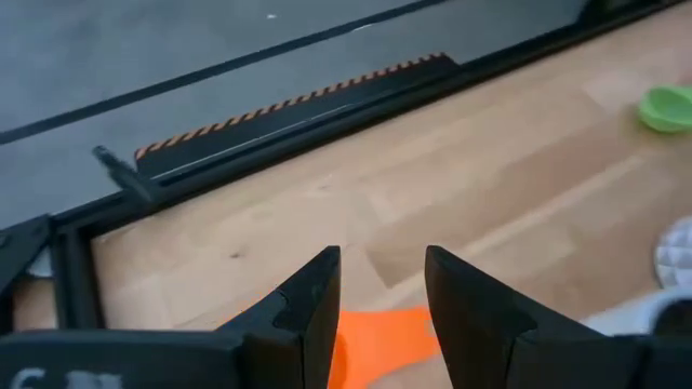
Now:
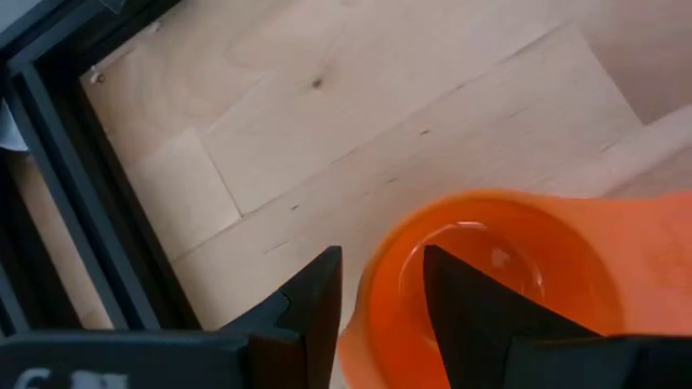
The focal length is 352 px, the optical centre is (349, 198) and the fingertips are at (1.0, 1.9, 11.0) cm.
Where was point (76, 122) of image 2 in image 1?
[86, 263]
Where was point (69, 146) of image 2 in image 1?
[81, 276]
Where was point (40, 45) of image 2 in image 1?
[85, 220]
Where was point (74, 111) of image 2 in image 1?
[87, 257]
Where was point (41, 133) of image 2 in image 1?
[65, 268]
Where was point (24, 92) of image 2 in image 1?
[63, 243]
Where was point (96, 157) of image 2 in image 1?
[91, 284]
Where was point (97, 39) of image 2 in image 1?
[115, 220]
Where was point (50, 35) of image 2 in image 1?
[94, 216]
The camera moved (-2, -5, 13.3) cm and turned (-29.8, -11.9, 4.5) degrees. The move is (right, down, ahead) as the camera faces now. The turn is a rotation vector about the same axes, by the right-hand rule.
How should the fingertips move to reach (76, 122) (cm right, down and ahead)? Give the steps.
In image 1: (86, 263)
Lens distortion: small
Without the rotation = (86, 263) rotated by (29.8, 11.9, -4.5) degrees = (180, 94)
Shift in x = 180 - 76 = 104 px
Pixels from centre = 180 - 349 = -169 px
Depth = (focal length · move right - pixels from centre · move ahead) / shift = (352 · (-2) - (-169) · 13.3) / 104 = (-704 - (-2247.7)) / 104 = 1543.7 / 104 = 14.8 cm
Right of the camera ≈ -11.6 cm
Down from the camera ≈ -3.3 cm
Offset = (right, down, depth) - fingertips = (-11.6, -3.3, 14.8) - (1.0, 1.9, 11.0) = (-12.6, -5.2, 3.8) cm
If I closed now, would that point be between the fingertips? no
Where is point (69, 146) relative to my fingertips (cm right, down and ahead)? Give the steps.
In image 1: (81, 276)
Lens distortion: small
Without the rotation = (81, 276) rotated by (29.8, 11.9, -4.5) degrees = (180, 106)
Shift in x = 180 - 69 = 111 px
Pixels from centre = 180 - 349 = -169 px
Depth = (focal length · move right - pixels from centre · move ahead) / shift = (352 · (-2) - (-169) · 13.3) / 111 = (-704 - (-2247.7)) / 111 = 1543.7 / 111 = 13.9 cm
Right of the camera ≈ -11.2 cm
Down from the camera ≈ -2.1 cm
Offset = (right, down, depth) - fingertips = (-11.2, -2.1, 13.9) - (1.0, 1.9, 11.0) = (-12.2, -4.0, 2.9) cm
If I closed now, would that point be between the fingertips? no
